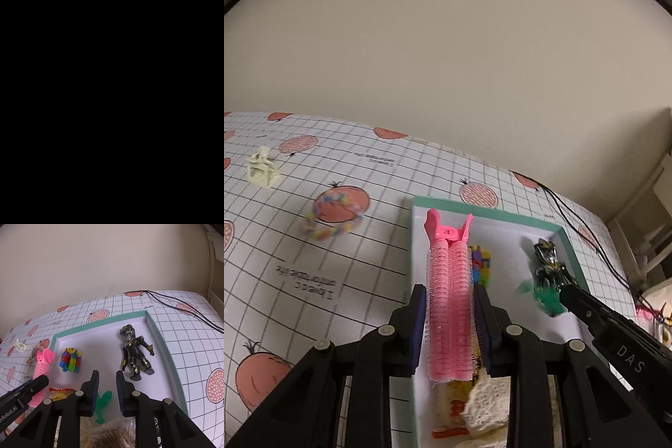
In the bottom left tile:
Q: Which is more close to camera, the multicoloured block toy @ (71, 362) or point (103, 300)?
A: The multicoloured block toy @ (71, 362)
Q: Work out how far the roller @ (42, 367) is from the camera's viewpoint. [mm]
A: 143 millimeters
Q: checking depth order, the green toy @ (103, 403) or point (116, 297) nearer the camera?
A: The green toy @ (103, 403)
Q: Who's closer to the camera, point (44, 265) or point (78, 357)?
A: Point (78, 357)
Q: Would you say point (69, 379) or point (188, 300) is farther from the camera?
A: Point (188, 300)
